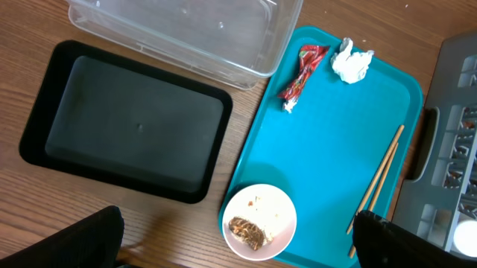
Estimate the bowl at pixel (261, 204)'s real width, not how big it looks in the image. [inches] 4.9 inches.
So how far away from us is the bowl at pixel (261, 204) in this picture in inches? 16.2 inches.
